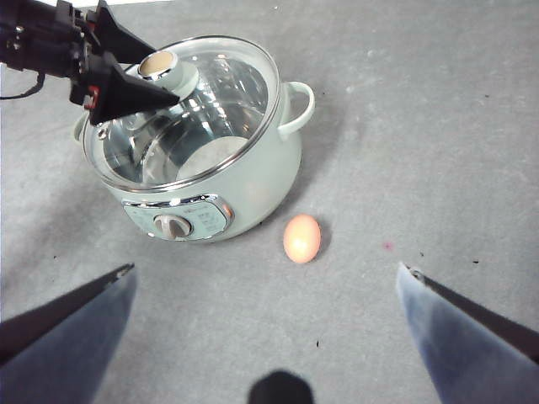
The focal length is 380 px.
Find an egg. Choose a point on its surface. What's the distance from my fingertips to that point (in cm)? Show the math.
Where the fingertips would meet: pixel (275, 273), depth ≈ 13.4 cm
Egg: pixel (301, 239), depth ≈ 41.9 cm
Ahead = object depth - fingertip depth = 41.9 - 13.4 = 28.5 cm
Right of the fingertips ≈ 2.8 cm
Down from the fingertips ≈ 1.7 cm
Distance = √(ahead² + right² + down²) = √(28.5² + 2.8² + 1.7²) = 28.7 cm
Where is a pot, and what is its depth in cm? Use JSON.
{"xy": [177, 195], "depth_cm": 38.2}
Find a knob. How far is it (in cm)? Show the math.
Location: (174, 227)
Edges: (157, 227), (191, 227)
Size in pixels = 191 - 157 = 34 px
Actual size ≈ 3.9 cm
Depth = focal length · actual size / size in pixels = 380 · 3.9 / 34 = 43.6 cm
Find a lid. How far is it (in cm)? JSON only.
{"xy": [165, 149], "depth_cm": 54.0}
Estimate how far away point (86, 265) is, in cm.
51.4
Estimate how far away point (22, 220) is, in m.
0.587
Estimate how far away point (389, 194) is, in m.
0.463
